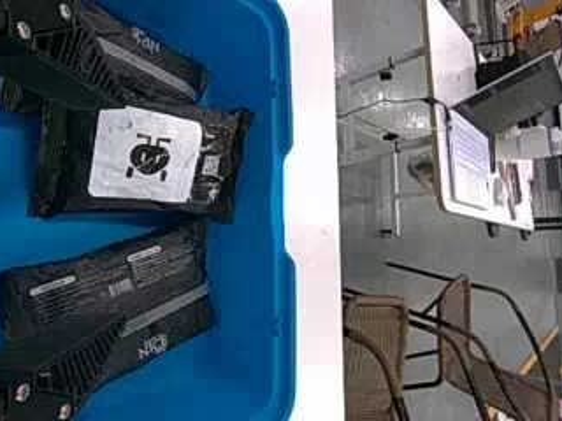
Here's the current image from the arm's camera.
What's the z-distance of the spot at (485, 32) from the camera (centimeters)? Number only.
433.2
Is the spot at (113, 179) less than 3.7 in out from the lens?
No
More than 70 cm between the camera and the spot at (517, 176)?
Yes
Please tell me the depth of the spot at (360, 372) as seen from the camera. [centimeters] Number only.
119.9
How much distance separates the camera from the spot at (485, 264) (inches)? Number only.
149.1
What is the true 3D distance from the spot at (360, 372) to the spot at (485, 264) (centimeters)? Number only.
311.5
